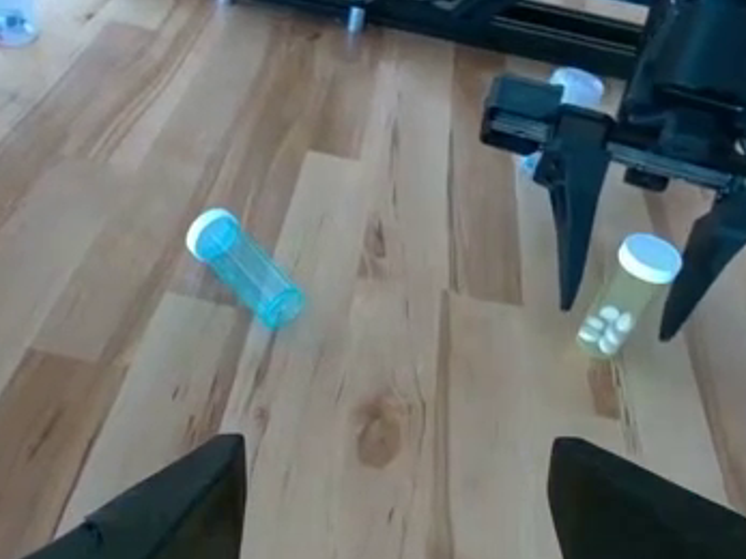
To bring the small yellow bottle at (648, 256) to the blue bottle at (222, 246), is the motion to the right or to the left in the image?
Left
Does a forward translation of 10 cm leave the gripper's fingertips short of the point level with the small yellow bottle at (648, 256)? Return a boolean.
True
